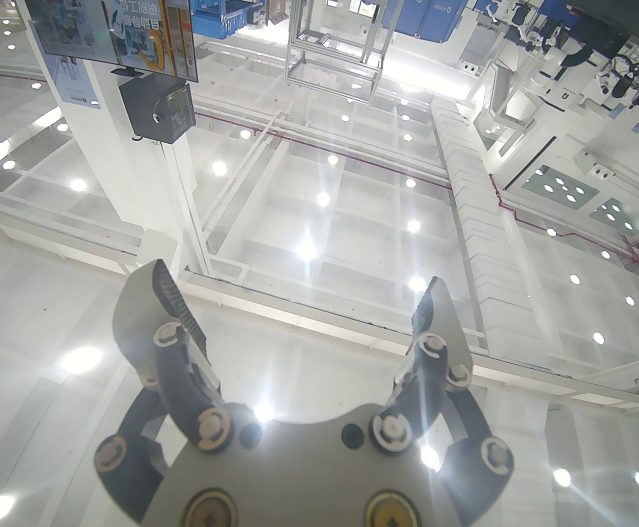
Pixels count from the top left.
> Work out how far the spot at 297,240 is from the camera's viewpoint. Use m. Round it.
3.61 metres, roughly.
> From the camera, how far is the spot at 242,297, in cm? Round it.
Looks like 258 centimetres.
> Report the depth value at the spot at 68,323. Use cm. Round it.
I'd say 261 centimetres.
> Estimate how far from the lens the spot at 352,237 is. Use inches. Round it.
It's roughly 150 inches from the lens.
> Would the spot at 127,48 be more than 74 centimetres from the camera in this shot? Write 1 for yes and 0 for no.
1
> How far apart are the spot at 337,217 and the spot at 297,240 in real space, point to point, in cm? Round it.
~85 centimetres
